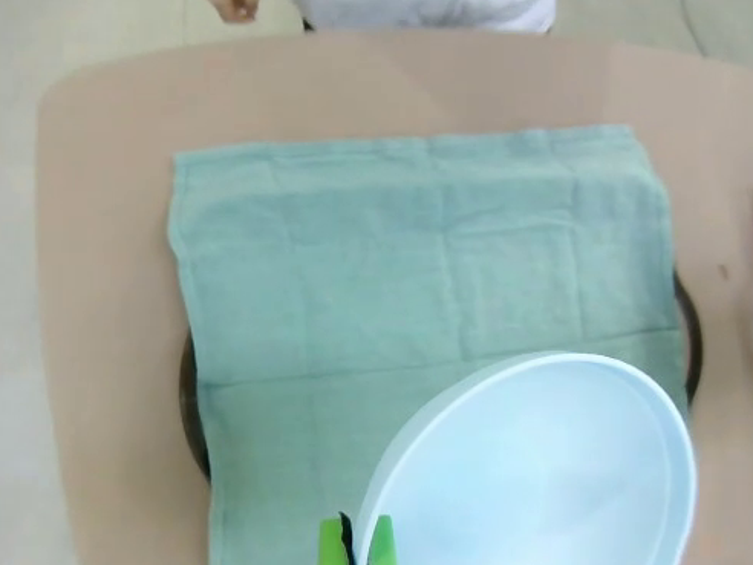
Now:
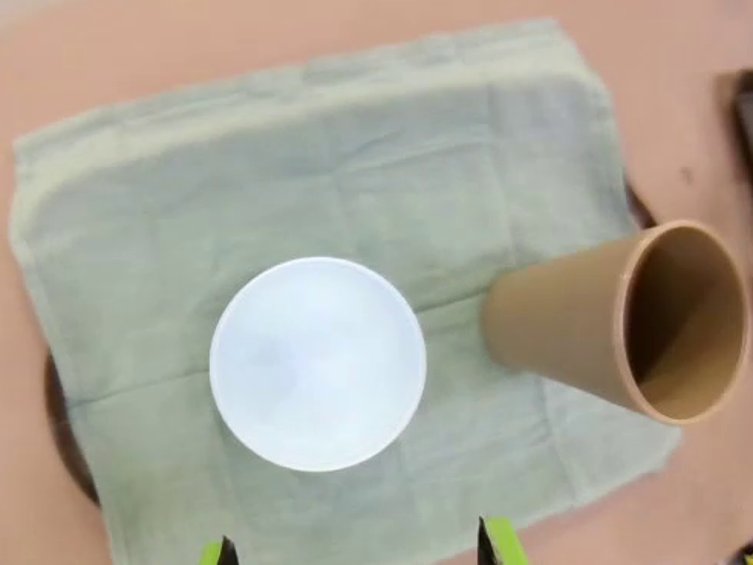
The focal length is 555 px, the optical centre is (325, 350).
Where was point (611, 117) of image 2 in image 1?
[667, 215]
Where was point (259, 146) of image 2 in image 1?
[390, 200]
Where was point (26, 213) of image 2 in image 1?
[188, 218]
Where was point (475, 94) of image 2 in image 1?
[561, 183]
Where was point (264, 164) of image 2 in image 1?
[391, 215]
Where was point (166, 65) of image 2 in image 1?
[318, 117]
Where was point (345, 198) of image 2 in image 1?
[451, 254]
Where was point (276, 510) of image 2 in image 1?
[356, 506]
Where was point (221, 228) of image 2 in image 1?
[351, 262]
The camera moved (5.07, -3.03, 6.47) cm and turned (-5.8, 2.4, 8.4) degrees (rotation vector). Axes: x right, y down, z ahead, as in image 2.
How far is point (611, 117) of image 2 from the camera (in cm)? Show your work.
Same point in image 1: (667, 215)
Lens distortion: too large to triangulate
Depth by eye ≈ 35.2 cm
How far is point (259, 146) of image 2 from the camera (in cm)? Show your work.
Same point in image 1: (390, 200)
Lens distortion: too large to triangulate
Depth by eye ≈ 31.2 cm
